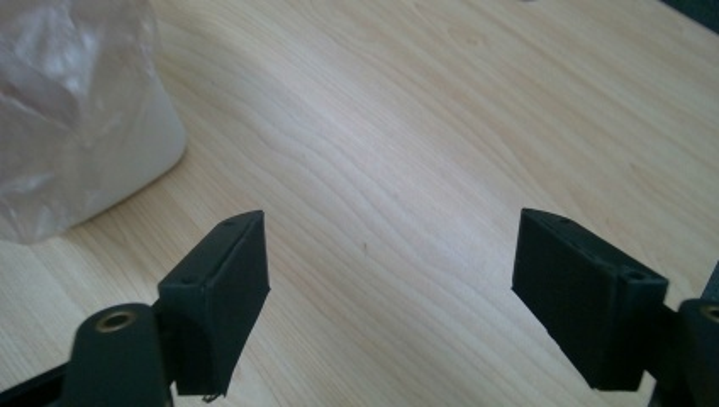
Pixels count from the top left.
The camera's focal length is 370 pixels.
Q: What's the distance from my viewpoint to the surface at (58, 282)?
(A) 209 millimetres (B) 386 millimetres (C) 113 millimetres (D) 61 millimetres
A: (A) 209 millimetres
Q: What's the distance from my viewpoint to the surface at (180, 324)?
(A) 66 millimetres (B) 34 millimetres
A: (A) 66 millimetres
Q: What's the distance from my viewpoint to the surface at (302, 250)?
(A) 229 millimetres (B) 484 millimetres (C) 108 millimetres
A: (A) 229 millimetres
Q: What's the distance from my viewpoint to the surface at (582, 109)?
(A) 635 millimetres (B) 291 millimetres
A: (B) 291 millimetres
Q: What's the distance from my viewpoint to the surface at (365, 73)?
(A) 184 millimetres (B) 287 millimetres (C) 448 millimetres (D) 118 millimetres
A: (B) 287 millimetres
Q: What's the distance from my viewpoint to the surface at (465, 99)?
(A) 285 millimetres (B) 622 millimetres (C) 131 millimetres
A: (A) 285 millimetres
